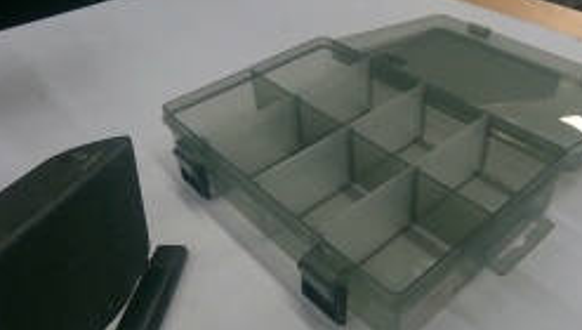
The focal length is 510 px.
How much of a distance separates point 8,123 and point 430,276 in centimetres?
33.9

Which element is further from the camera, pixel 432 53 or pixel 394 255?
pixel 432 53

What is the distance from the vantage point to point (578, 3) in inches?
69.68

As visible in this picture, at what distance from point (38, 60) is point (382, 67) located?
31.8 cm

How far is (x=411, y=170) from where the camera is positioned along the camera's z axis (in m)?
0.248

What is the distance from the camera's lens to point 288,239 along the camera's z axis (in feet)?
0.814

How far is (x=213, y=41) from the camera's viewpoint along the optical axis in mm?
479

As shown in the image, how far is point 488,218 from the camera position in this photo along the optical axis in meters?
0.216

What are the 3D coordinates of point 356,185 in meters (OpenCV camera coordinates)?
(0.040, 0.012, 0.304)

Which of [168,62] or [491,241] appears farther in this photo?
[168,62]

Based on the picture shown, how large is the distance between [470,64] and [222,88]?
191 millimetres

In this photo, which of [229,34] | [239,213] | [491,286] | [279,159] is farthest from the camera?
[229,34]

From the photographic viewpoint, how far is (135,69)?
450 millimetres

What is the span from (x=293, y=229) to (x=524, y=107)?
0.204 m

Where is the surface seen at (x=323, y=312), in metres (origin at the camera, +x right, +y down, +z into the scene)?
(0.015, 0.067, 0.232)

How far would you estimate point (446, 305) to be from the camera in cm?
23.4

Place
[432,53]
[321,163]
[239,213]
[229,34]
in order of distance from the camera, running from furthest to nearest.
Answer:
[229,34] > [432,53] > [239,213] > [321,163]

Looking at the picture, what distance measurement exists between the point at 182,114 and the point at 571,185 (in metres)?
0.239

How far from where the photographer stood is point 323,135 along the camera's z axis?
30.9 centimetres

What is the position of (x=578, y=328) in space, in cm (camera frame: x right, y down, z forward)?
(12.9, 7.4, 21.5)

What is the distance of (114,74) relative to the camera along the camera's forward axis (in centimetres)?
44.9

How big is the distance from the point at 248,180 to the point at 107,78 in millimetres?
239
